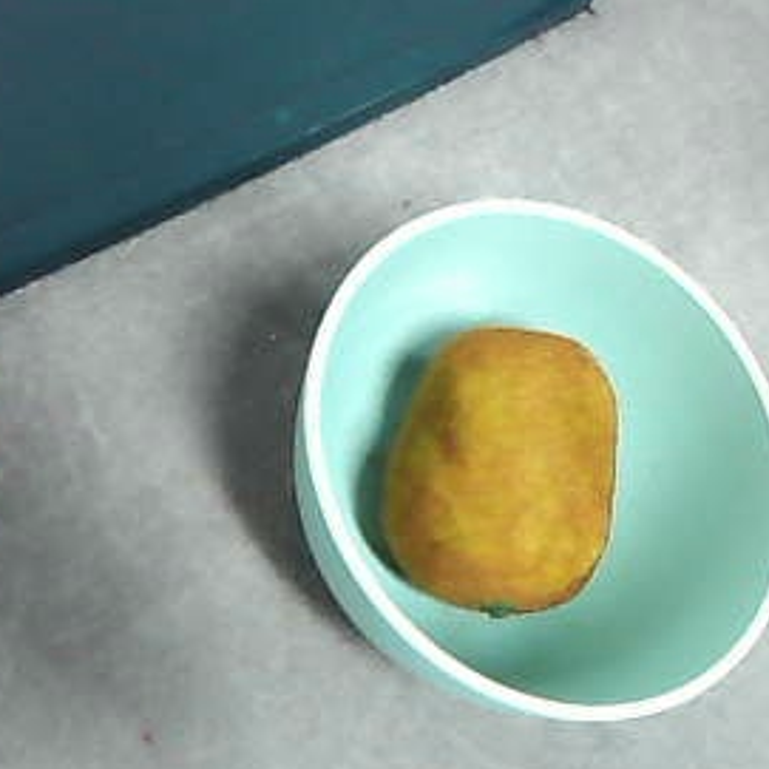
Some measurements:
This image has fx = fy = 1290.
From the viewpoint of this photo, the kiwifruit is 28.6 centimeters away.
From the image, the width of the kiwifruit is estimated at 5.4 centimeters.
The teal bowl sits 31.3 centimeters from the camera.
The real-world distance between the teal bowl at (713, 546) and the kiwifruit at (498, 472) is approximately 6.2 centimeters.
